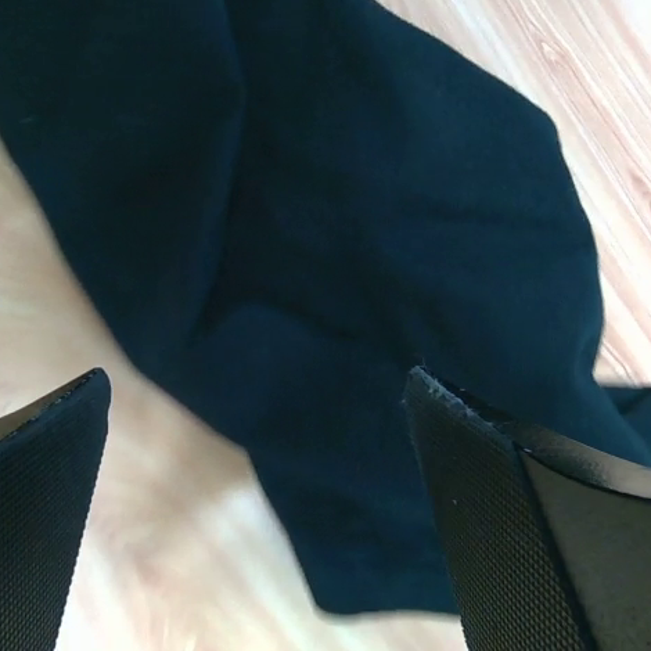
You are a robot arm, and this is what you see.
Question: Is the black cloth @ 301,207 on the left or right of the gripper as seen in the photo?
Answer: right

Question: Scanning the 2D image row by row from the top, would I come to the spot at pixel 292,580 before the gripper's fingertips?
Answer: no

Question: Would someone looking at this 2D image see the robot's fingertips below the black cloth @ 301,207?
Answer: yes

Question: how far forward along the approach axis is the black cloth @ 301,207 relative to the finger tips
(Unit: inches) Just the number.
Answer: 2.5

